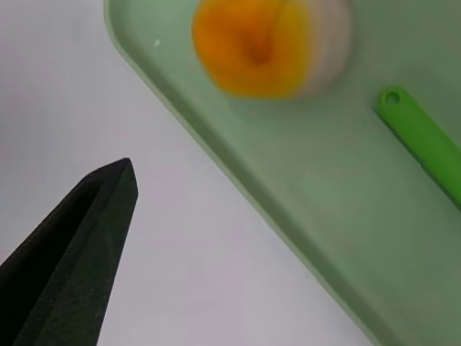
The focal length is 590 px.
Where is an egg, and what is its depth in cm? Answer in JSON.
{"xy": [273, 17], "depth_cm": 22.8}
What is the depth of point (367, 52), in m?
0.259
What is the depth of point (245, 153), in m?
0.269
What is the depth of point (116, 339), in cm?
28.2
